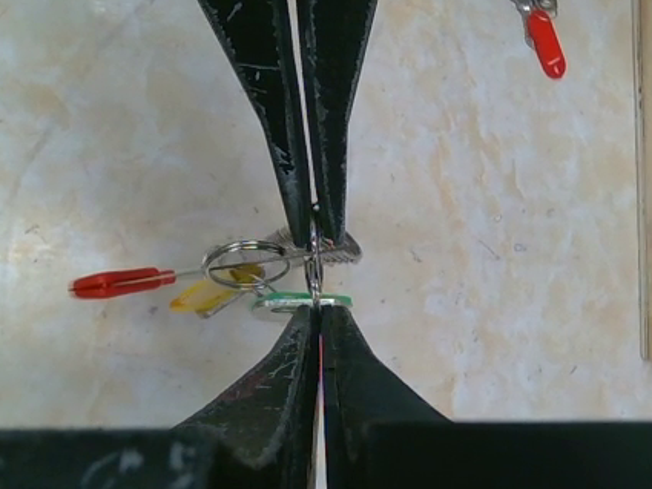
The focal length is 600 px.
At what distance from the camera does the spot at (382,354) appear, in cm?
The camera is 33.1 cm from the spot at (382,354).

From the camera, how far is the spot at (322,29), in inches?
Close to 4.5 in.

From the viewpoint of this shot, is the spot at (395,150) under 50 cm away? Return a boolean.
True

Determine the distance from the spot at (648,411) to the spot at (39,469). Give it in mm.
About 474 mm, straight-line.

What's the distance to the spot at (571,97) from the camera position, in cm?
41.6 cm, roughly.

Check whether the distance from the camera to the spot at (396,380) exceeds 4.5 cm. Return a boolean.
True

